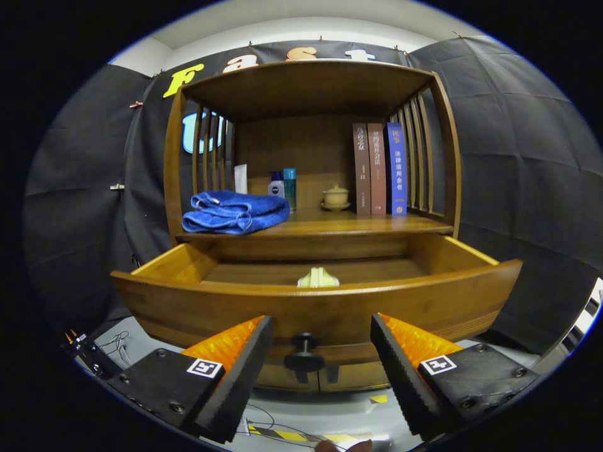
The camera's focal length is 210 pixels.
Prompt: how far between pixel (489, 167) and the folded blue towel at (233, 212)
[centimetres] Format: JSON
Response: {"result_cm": 97}

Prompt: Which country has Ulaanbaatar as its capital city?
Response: Ulaanbaatar is the capital city of Mongolia.

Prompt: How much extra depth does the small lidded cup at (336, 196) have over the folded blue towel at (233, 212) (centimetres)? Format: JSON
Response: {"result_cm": 19}

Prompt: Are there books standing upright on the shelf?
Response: Yes, several books are standing upright on the shelf.

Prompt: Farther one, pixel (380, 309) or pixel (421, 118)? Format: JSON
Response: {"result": "pixel (421, 118)"}

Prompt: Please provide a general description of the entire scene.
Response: A two-jawed gripper with black and orange fingers faces a wooden cabinet with an open shelf and a pulled-out drawer. The shelf holds blue fabric, bottles, a lidded cup and upright books, while a pale object is visible in the drawer. Dark fabric hangs around the cabinet, with colorful letters above it.

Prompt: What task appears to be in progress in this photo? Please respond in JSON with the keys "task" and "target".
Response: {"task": "opening or closing a drawer, or handling its contents", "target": "wooden drawer"}

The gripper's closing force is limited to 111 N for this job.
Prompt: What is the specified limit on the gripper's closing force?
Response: 111 N

